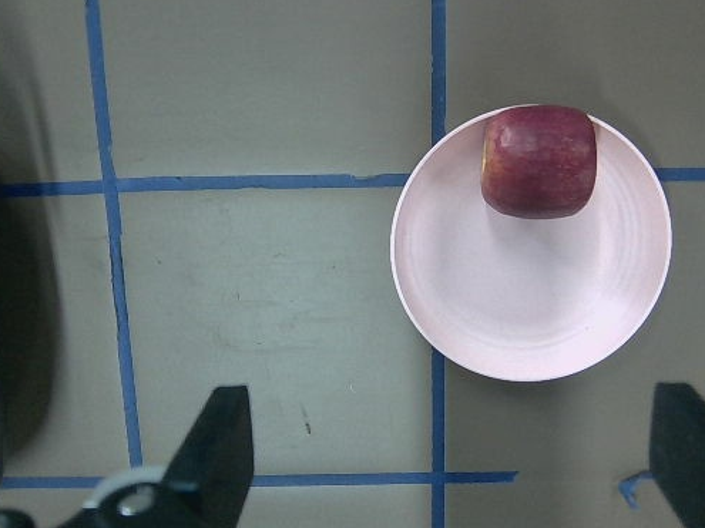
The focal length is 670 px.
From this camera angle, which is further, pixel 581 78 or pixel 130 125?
pixel 130 125

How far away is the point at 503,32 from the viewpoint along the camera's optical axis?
45.6 centimetres

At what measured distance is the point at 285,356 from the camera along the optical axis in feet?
1.71

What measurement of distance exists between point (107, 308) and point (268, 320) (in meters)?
0.12

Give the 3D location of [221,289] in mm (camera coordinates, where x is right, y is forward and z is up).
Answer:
(-98, 511, -19)

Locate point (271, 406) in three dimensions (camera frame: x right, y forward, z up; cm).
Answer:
(-6.3, 52.9, -11.1)

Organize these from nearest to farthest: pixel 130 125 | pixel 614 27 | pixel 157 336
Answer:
pixel 614 27 < pixel 130 125 < pixel 157 336

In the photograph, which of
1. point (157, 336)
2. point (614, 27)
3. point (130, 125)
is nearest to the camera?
point (614, 27)

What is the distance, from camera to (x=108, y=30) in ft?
1.56

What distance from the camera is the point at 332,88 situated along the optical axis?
473mm

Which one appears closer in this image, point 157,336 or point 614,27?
point 614,27

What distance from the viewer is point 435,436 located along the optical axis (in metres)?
0.53

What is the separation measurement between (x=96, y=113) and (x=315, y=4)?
0.17 m

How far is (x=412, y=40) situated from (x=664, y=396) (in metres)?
0.38

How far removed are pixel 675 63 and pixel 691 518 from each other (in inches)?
16.32

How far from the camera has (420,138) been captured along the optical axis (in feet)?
1.56

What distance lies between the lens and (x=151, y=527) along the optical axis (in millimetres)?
97

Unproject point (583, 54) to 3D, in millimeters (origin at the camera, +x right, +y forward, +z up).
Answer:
(162, 455, 148)

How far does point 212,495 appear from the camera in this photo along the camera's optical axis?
120 millimetres

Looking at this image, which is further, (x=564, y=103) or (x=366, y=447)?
(x=366, y=447)

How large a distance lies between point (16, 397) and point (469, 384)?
35.2 cm

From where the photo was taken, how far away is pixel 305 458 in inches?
21.16

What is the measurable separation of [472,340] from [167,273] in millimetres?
233
